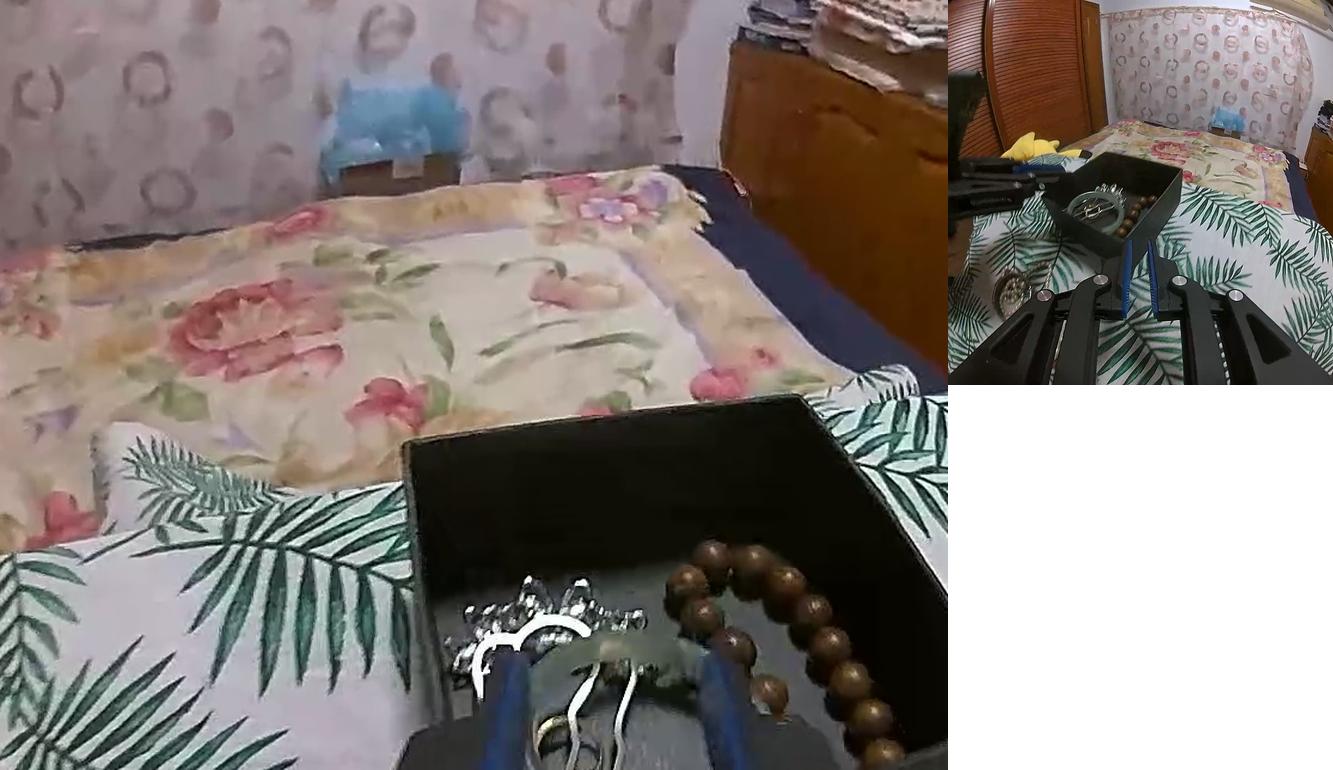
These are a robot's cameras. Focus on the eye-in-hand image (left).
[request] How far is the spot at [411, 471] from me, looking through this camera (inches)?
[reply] 8.1 inches from the camera.
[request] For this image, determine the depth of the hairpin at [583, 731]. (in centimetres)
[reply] About 18.2 centimetres.
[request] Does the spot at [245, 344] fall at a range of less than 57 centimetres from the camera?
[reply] No.
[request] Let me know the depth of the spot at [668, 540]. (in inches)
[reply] I'd estimate 9.2 inches.
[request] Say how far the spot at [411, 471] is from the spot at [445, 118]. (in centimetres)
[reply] Straight line: 182.8 centimetres.
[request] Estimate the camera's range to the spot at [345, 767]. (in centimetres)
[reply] Its depth is about 18.5 centimetres.
